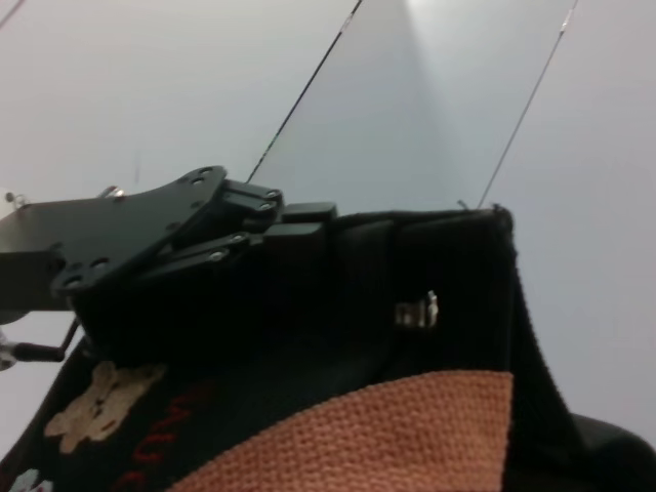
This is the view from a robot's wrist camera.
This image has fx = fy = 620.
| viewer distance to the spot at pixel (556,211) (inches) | 26.3 |
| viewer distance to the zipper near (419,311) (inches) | 6.5 |
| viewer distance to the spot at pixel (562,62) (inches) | 30.3 |
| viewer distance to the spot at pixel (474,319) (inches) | 6.4 |
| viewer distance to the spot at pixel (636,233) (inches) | 24.4 |
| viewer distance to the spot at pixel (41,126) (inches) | 28.3 |
